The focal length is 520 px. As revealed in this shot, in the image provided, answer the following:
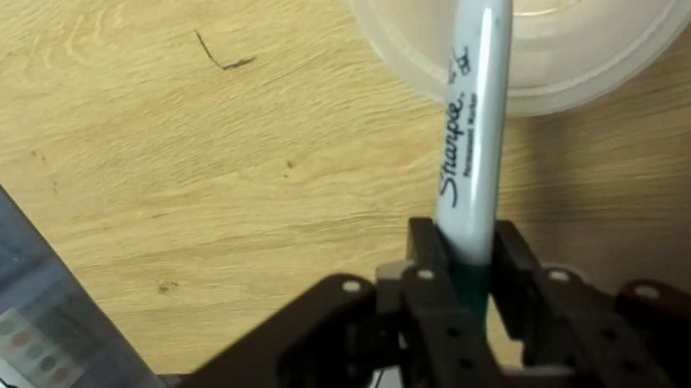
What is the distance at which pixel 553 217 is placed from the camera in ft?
0.981

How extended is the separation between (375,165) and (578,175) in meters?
0.117

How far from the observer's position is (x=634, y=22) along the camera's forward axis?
0.178 metres

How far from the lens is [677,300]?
11.5 cm

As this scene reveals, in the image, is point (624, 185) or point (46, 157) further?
point (46, 157)

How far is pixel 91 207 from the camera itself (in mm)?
453

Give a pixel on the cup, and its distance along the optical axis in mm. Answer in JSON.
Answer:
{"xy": [581, 80], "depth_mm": 184}

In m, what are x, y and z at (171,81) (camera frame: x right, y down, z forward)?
(-0.114, -0.074, 0.347)

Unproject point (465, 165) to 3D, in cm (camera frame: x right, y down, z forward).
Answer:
(3.4, -0.8, 14.6)

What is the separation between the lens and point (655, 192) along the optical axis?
270 mm

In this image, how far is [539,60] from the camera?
0.211 metres

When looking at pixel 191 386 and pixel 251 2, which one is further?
pixel 251 2

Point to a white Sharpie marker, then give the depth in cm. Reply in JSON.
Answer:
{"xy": [480, 112], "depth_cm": 14.2}

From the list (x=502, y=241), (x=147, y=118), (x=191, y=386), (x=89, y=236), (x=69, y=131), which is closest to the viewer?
(x=191, y=386)

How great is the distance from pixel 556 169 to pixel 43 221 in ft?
1.456

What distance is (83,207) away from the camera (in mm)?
456

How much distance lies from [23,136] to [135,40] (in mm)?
166

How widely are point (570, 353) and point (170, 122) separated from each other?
0.325 meters

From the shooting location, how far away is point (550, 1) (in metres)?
0.239
